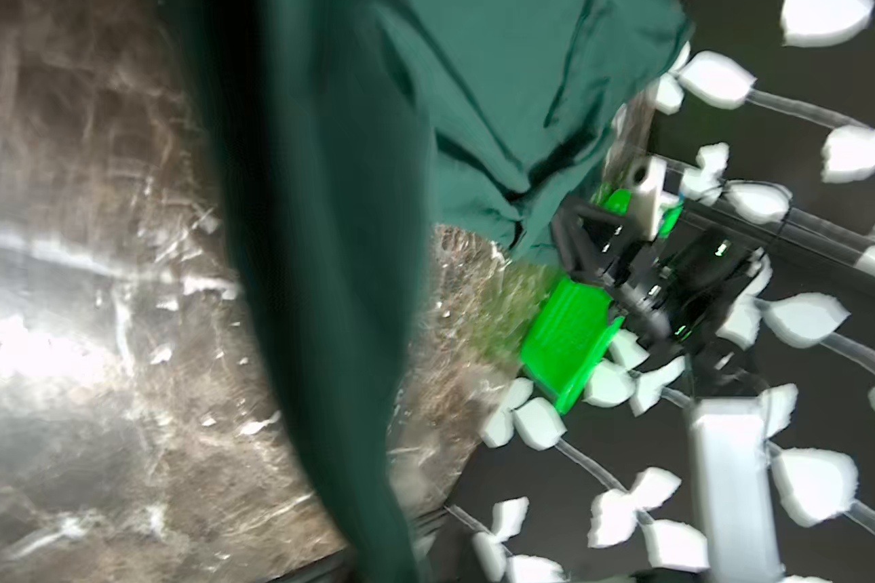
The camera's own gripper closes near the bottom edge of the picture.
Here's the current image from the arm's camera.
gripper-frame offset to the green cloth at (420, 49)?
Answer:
right: 0.6 centimetres, up: 8.8 centimetres, forward: 17.8 centimetres
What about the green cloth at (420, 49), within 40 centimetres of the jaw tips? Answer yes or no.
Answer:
yes
